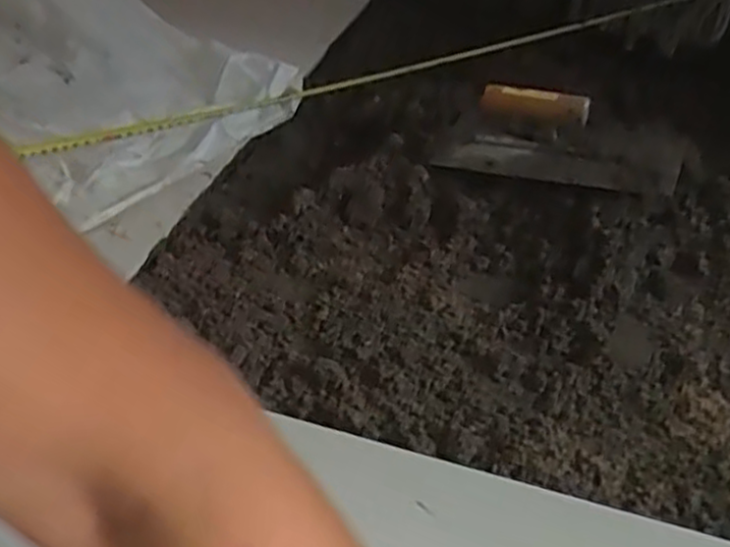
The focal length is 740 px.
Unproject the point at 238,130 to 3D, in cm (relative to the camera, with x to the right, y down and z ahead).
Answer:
(-13.3, -15.0, 77.8)

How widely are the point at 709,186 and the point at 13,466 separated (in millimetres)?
654

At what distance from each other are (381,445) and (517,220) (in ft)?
0.930

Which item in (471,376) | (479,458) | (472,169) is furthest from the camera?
(472,169)

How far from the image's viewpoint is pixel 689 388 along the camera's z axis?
58.2cm

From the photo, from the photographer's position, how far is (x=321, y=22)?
1112mm

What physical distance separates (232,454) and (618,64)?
87.7 centimetres

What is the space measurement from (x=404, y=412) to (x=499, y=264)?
0.188 meters

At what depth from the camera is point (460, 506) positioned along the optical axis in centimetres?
49.2

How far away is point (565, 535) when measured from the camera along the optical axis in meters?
0.479

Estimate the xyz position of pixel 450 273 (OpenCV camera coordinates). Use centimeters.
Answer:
(7.8, 0.0, 67.9)

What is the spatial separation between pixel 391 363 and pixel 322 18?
2.262 feet

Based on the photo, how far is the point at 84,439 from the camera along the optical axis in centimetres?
20.6

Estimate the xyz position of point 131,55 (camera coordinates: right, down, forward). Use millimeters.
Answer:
(-293, -274, 931)

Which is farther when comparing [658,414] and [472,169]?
[472,169]

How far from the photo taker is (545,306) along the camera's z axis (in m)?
0.636

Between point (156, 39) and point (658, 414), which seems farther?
point (156, 39)

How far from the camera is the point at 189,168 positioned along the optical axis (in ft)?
2.488

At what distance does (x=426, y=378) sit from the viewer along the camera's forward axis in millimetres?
588

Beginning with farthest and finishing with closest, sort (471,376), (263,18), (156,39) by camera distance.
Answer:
(263,18)
(156,39)
(471,376)

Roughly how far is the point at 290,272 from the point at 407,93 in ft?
0.908

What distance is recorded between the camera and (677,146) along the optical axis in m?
0.687

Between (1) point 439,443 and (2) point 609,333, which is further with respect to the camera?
(2) point 609,333
